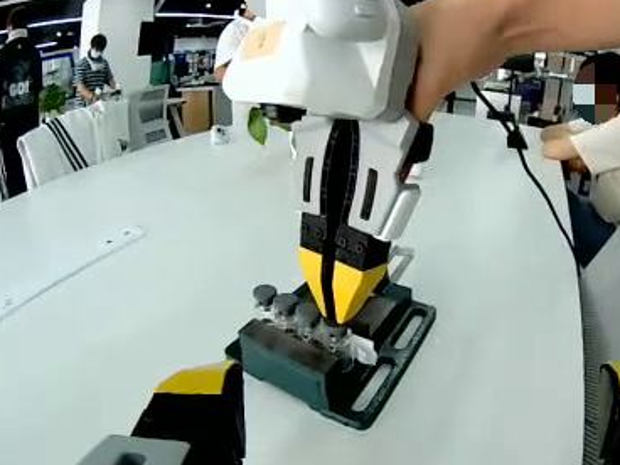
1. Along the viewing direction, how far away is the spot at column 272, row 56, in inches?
Looks like 5.0 inches.
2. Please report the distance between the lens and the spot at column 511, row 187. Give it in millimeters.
660 millimeters, roughly.
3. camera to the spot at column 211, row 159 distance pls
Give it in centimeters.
About 90.4 centimeters.
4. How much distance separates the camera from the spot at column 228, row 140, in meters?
The depth is 1.081 meters.
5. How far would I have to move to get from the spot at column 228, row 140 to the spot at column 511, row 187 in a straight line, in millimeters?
Close to 827 millimeters.
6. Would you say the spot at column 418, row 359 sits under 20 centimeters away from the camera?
No
